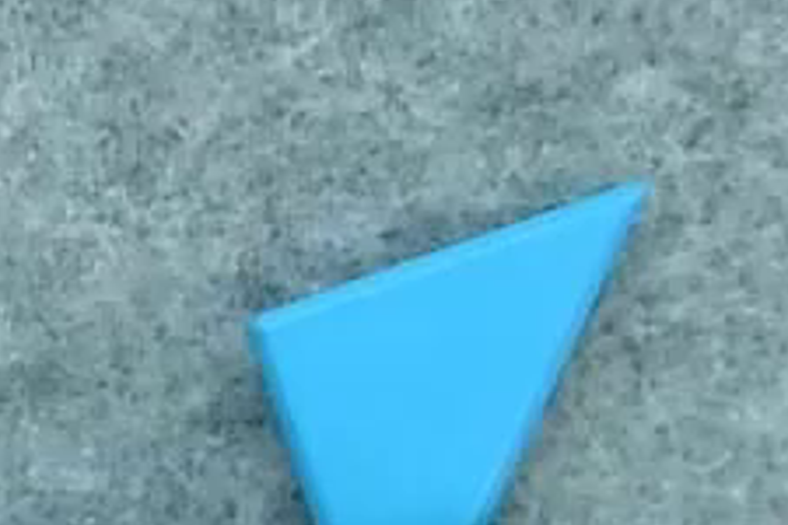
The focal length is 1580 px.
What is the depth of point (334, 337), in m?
0.129
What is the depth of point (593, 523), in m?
0.133
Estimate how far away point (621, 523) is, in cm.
13.2
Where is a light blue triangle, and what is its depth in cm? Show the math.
Position in the image: (436, 421)
Edge pixels: (253, 326), (519, 451)
Size in the image = √((519 - 253)² + (451 - 326)²) = 294 px
True size ≈ 2.4 cm
Depth = focal length · true size / size in the image = 1580 · 2.4 / 294 = 12.9 cm
